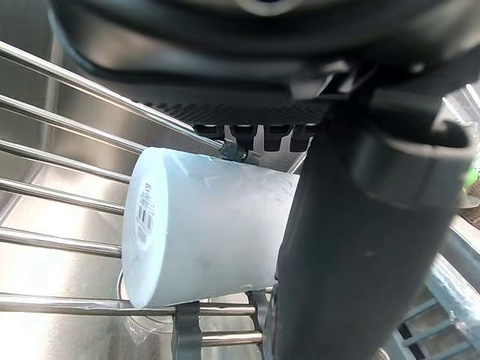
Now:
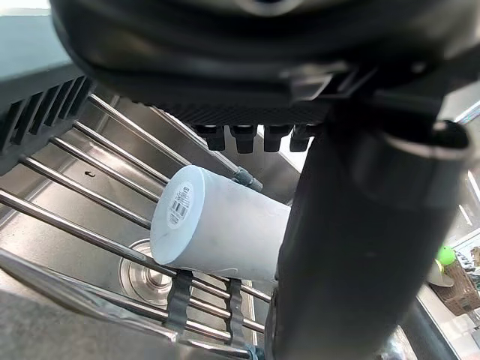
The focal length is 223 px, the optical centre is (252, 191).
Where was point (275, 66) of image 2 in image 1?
on the gripper
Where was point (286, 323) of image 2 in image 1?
on the gripper
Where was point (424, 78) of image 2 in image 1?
on the gripper
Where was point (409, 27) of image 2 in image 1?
on the gripper
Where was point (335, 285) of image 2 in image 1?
on the gripper
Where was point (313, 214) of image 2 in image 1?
on the gripper
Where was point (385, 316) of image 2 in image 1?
on the gripper
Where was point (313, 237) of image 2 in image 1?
on the gripper
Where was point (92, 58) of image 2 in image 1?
on the gripper
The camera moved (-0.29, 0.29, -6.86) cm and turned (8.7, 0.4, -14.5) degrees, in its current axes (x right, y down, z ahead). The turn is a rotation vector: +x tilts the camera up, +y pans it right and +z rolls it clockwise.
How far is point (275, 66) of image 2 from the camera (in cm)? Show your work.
In image 1: it moves with the camera, so can't triangulate
Depth ≈ 4.4 cm
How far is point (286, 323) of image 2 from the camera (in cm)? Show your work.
In image 1: it moves with the camera, so can't triangulate
Depth ≈ 7.2 cm
